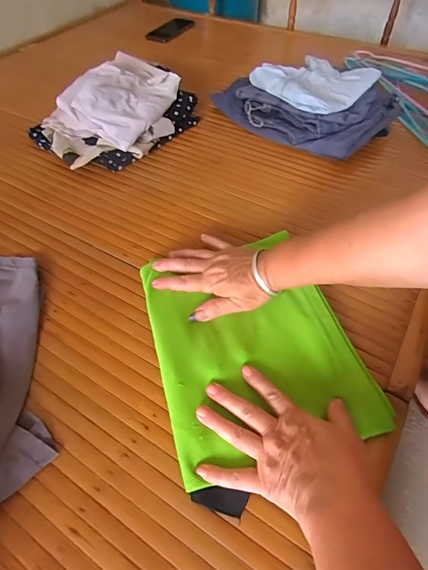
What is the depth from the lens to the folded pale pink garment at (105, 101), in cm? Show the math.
Edge pixels: (46, 123), (179, 77)
Real span across the line of sight ≈ 25.4 cm
Apparent span = √((179 - 46)² + (123 - 77)²) = 141 px
Focal length ≈ 350 px
Distance from the camera = focal length · real span / apparent span = 350 · 25.4 / 141 = 63.0 cm
